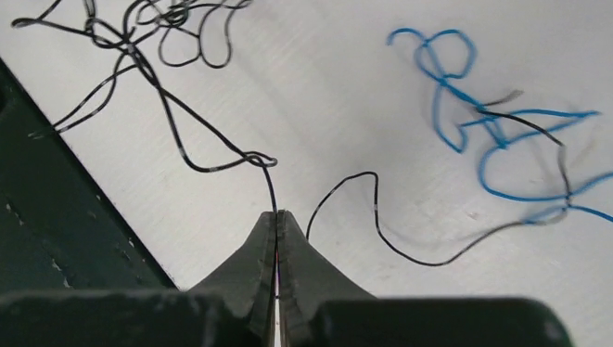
[request] Let me know the depth of the point at (585, 50). Give it in millimeters. Tell me briefly.
[reply] The point at (585, 50) is at a depth of 206 mm.
[request] Report the point-to-point distance between the point at (71, 50) and the point at (186, 139). Give it in millimeters. Tell me briefly.
[reply] The point at (186, 139) lies at a distance from the point at (71, 50) of about 105 mm.
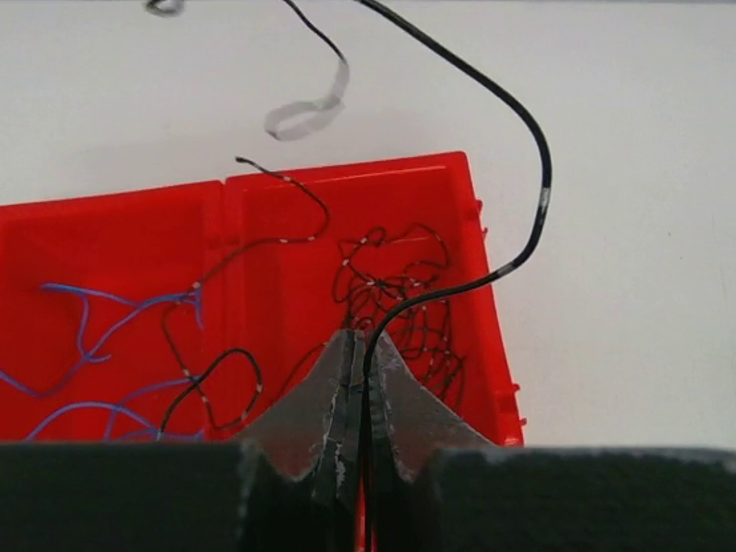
[request] Let me know the depth of the point at (13, 341). Give it in millimeters. Tell me briefly.
[reply] The point at (13, 341) is at a depth of 281 mm.
[request] Report the point-to-point distance between the point at (85, 21) and the point at (69, 535). Give it in millimeters. Tell me briefly.
[reply] The point at (69, 535) lies at a distance from the point at (85, 21) of about 500 mm.
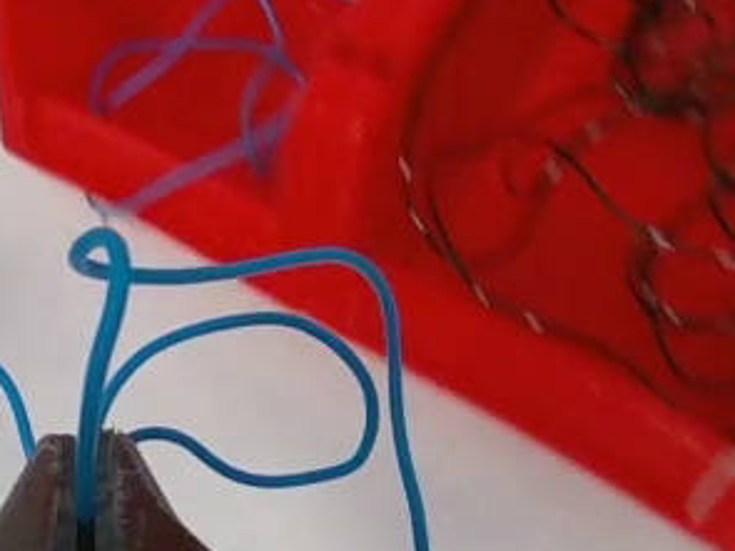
[request] Let me know the depth of the point at (576, 268). Give it in millimeters. Tell me briefly.
[reply] The point at (576, 268) is at a depth of 306 mm.
[request] Report the point-to-point distance between the point at (66, 459) and the point at (302, 277). Give it in millimeters. Tell me briefly.
[reply] The point at (302, 277) lies at a distance from the point at (66, 459) of about 165 mm.
